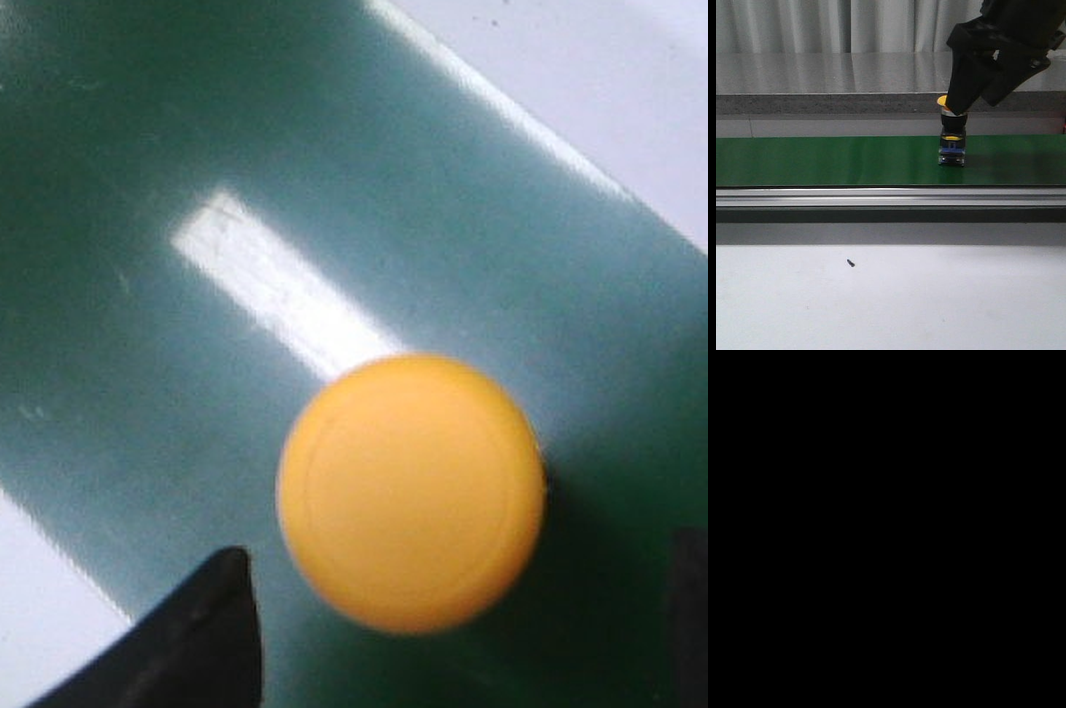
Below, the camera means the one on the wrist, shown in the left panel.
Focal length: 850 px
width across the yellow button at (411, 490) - 0.039 m.
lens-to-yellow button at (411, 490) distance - 0.120 m.
